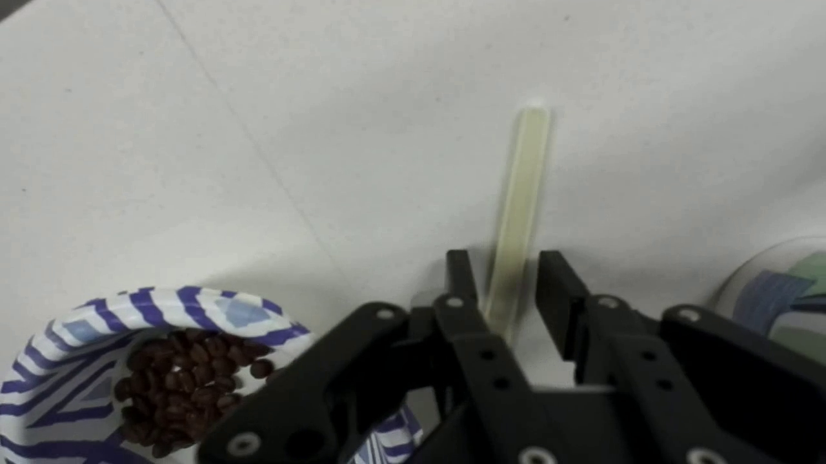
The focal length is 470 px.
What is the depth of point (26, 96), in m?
0.153
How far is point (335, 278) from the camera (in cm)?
17.9
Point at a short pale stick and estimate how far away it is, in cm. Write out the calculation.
Position in the image: (524, 193)
Edge pixels: (498, 219), (535, 226)
Size in pixels = √((535 - 498)² + (226 - 219)²) = 38 px
Physical size ≈ 1.4 cm
Depth = focal length × physical size / size in pixels = 470 × 1.4 / 38 = 17.3 cm
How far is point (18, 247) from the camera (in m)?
0.175
